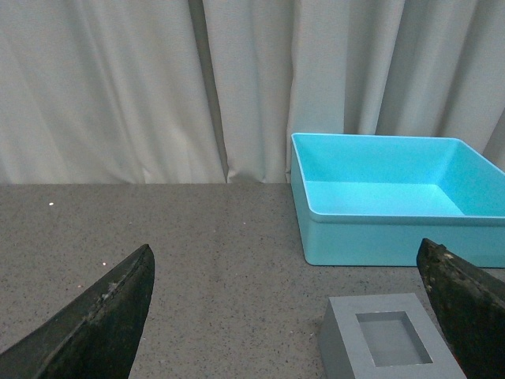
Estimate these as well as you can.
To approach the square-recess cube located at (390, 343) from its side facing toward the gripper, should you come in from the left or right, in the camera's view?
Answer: left
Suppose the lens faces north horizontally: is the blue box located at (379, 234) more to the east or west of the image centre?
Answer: east
